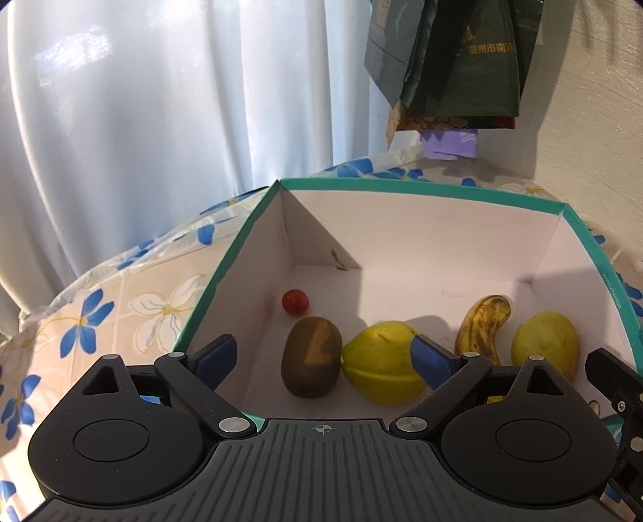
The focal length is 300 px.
Let me know the depth of the spotted banana @ (482, 325).
(1) 19 in
(2) 41 in
(3) 9 in
Answer: (3) 9 in
Camera-to-flowered tablecloth @ (121, 297) range?
(1) 46 in
(2) 13 in
(3) 24 in
Answer: (2) 13 in
Depth of the yellow fruit @ (382, 361) from the viewer?
(1) 15 in
(2) 4 in
(3) 2 in
(4) 7 in
Answer: (4) 7 in
check: width of the brown kiwi @ (312, 361) < 3 in?
(1) No
(2) Yes
Answer: (2) Yes
Depth comparison between the big box @ (422, 192) and the yellow pear @ (547, 343): which is farther?
(1) the yellow pear
(2) the big box
Answer: (2) the big box
